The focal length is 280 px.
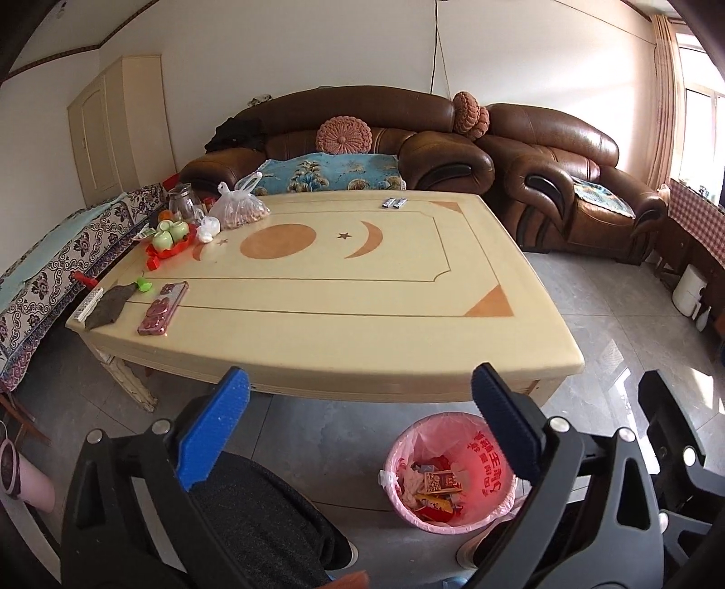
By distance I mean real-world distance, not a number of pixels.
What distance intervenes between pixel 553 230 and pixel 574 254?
332mm

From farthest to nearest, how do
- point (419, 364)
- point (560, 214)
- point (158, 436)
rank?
point (560, 214) → point (419, 364) → point (158, 436)

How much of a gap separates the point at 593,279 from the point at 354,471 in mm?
1659

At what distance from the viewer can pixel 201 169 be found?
4.520 feet

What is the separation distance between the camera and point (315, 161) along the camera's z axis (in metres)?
1.490

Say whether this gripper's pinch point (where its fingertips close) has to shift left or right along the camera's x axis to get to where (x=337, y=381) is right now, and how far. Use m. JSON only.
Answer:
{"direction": "left", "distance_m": 0.038}

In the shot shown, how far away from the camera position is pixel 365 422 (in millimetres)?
779

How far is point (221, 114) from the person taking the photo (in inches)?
73.76

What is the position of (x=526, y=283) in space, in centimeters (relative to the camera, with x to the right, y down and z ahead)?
(35.2, -1.7, 52.8)

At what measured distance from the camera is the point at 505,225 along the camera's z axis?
1420 millimetres

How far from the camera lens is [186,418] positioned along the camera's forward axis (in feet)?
0.245

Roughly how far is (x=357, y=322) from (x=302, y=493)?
1.777 ft

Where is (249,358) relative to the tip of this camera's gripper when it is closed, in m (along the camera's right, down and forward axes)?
(-0.179, 0.071, 0.278)

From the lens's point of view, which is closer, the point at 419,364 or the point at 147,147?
the point at 419,364

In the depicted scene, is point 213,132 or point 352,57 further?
point 213,132

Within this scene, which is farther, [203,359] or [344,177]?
[344,177]

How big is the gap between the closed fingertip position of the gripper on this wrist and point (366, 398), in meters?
0.319

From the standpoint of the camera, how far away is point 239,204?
2.601ft

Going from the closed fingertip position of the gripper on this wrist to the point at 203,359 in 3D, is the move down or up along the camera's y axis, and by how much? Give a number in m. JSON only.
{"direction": "down", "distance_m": 0.083}

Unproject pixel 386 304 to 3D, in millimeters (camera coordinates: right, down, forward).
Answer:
(42, 23, 498)

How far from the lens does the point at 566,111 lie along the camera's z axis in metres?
1.496

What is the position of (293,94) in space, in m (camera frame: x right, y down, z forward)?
(-0.523, -1.497, 1.680)

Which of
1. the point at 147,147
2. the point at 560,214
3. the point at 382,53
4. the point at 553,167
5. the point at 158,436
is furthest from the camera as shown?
the point at 147,147

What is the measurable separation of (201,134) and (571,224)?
3047mm

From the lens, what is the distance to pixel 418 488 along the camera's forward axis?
0.531m

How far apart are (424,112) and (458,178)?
73.0 cm

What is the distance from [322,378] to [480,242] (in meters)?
0.520
